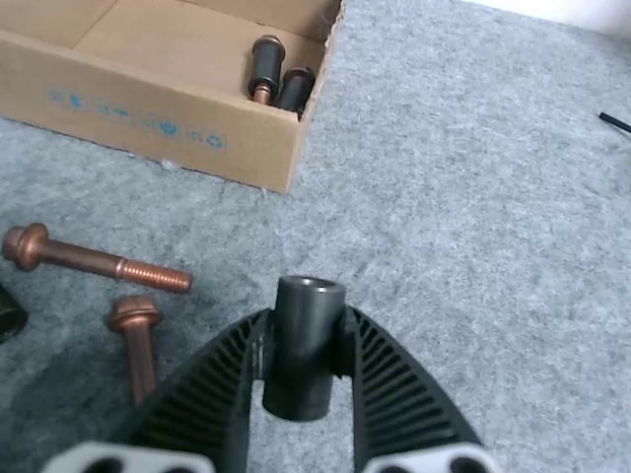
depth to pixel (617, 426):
0.194 m
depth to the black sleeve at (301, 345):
0.121 m
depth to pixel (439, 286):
0.219 m
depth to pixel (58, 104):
0.212 m
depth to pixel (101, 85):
0.198 m
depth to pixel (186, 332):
0.184 m
